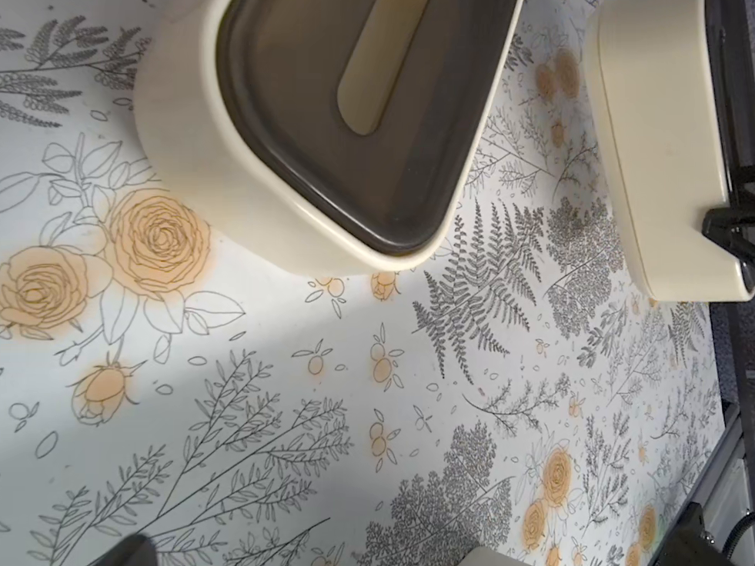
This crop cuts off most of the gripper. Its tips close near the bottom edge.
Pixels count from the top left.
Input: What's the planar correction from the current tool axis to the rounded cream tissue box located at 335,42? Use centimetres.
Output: Left 2.4 cm, then up 7.0 cm.
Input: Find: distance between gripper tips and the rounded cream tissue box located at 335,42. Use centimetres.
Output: About 15.3 cm.
